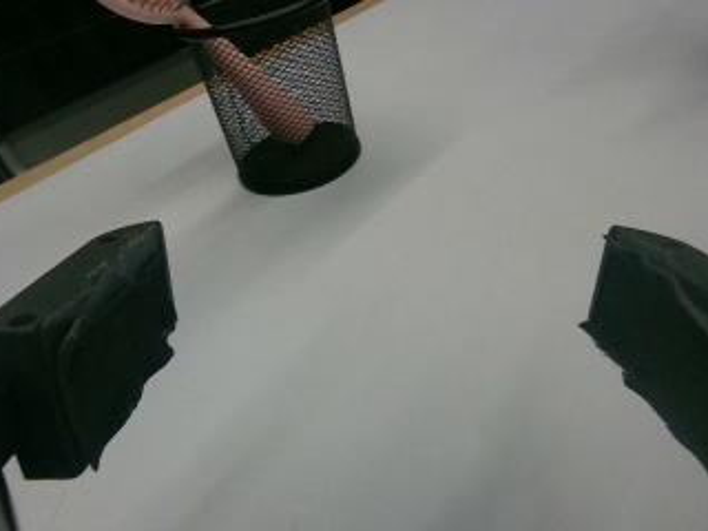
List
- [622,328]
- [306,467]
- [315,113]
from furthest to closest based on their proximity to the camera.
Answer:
[315,113]
[306,467]
[622,328]

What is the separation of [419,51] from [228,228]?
0.895ft

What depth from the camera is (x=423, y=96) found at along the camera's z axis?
366mm

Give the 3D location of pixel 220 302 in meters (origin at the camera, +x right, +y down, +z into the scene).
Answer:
(-0.064, 0.018, 0.230)

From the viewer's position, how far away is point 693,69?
12.37 inches

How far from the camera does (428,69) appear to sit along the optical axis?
15.82 inches

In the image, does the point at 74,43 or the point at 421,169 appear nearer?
the point at 421,169

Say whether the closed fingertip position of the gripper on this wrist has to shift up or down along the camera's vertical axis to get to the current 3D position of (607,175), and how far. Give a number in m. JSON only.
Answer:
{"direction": "up", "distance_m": 0.041}

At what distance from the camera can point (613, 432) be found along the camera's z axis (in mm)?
148

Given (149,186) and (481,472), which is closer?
(481,472)

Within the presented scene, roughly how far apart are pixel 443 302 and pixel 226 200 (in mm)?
166

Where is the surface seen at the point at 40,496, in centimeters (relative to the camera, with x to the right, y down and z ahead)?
(-11.1, 8.2, 16.7)

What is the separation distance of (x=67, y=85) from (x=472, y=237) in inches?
76.73

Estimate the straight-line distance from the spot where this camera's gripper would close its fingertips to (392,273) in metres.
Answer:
0.115

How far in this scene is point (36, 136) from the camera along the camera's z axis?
1.498 m

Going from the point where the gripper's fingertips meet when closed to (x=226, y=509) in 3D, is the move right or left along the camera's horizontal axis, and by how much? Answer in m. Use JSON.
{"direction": "left", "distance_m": 0.044}

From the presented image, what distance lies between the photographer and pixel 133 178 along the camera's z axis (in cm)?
35.8

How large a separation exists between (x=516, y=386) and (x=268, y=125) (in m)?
0.186

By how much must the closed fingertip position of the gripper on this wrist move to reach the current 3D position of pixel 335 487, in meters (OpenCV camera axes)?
(-0.009, 0.075, 0.043)

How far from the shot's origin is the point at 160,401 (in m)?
0.191

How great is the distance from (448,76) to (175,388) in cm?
31.5

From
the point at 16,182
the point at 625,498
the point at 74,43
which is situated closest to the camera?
the point at 625,498

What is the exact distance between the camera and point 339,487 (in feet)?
0.494

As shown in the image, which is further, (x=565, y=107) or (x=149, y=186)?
(x=149, y=186)

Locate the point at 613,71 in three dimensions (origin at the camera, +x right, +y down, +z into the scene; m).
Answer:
(0.181, -0.135, 0.335)

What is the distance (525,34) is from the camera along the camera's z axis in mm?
421

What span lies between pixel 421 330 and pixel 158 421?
10.8 cm
